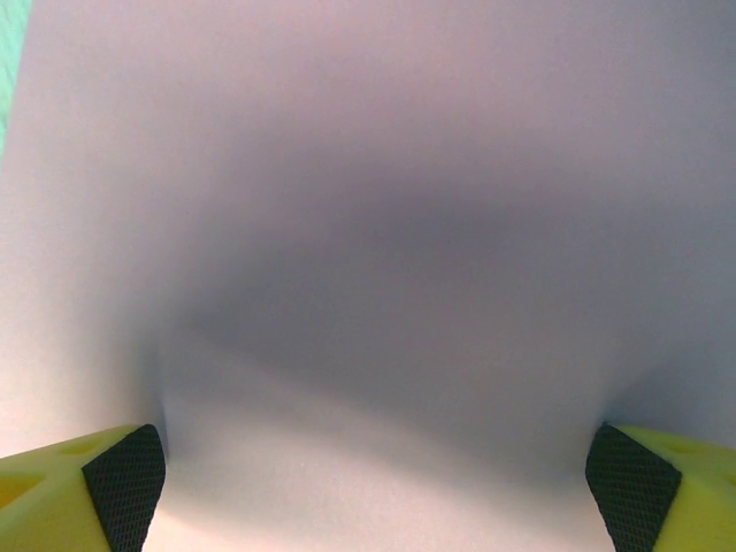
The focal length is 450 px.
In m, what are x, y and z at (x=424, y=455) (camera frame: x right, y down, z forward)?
(0.012, 0.037, 0.095)

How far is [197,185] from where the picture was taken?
0.087 metres

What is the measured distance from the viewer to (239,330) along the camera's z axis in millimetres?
92

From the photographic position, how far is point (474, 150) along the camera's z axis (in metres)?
0.082

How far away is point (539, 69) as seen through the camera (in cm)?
7.9

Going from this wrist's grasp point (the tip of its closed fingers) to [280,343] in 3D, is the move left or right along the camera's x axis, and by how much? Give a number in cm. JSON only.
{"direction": "left", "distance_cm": 2.0}

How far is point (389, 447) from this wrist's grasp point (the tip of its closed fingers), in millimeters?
3

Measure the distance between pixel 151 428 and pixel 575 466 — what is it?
8.7 cm

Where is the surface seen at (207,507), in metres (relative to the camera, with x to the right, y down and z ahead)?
(-0.036, 0.051, 0.100)

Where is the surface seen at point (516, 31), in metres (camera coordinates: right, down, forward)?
(0.026, -0.044, 0.078)

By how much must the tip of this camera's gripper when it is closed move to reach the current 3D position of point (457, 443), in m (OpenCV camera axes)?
(0.017, -0.001, 0.001)

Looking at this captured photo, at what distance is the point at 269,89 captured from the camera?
0.271 ft

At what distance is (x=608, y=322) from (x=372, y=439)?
0.053m

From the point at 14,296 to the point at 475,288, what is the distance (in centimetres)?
9.5

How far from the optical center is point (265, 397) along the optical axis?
0.094 metres

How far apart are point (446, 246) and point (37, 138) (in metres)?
0.082

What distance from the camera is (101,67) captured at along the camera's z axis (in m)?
0.083

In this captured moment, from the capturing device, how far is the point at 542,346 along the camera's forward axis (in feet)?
0.291

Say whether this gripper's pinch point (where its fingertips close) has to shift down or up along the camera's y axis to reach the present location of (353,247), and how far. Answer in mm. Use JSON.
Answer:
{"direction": "up", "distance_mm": 41}

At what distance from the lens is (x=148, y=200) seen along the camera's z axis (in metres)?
0.088

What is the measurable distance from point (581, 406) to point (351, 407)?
47 millimetres
